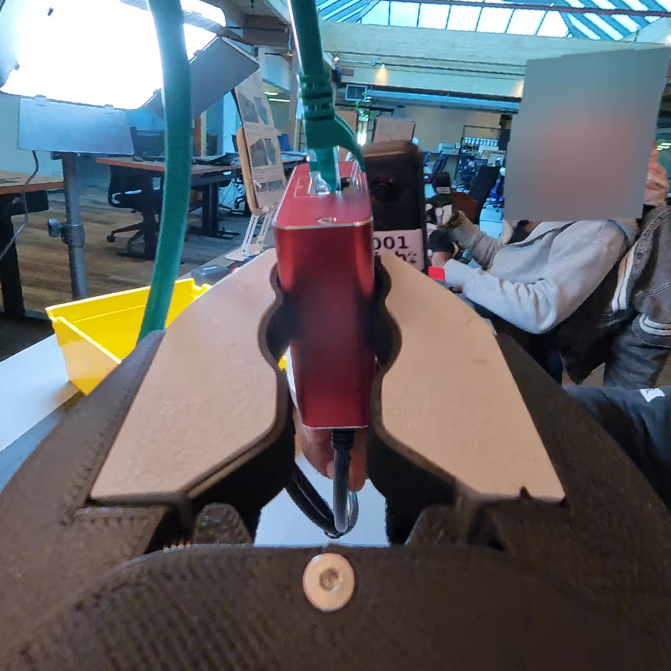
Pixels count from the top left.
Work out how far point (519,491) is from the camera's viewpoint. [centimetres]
~6.7 centimetres
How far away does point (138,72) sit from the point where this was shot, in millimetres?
~604 millimetres
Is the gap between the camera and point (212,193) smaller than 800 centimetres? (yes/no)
yes
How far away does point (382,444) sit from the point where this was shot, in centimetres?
~7.3 centimetres
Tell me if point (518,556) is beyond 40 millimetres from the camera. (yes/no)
yes
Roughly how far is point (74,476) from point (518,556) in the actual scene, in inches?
~2.5 inches
